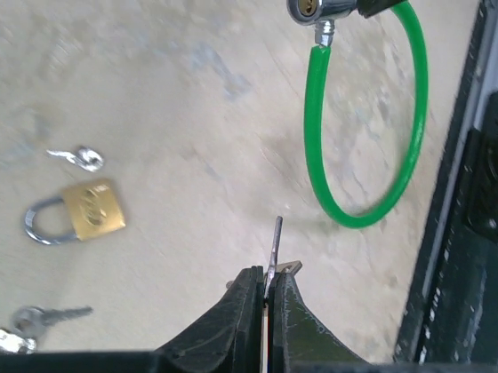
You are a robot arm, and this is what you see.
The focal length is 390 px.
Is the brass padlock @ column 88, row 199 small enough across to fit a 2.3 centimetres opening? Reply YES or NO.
NO
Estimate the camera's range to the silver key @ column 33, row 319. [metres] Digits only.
0.243
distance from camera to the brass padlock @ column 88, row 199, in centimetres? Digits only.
25.8
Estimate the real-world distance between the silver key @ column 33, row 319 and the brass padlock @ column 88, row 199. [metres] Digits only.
0.084
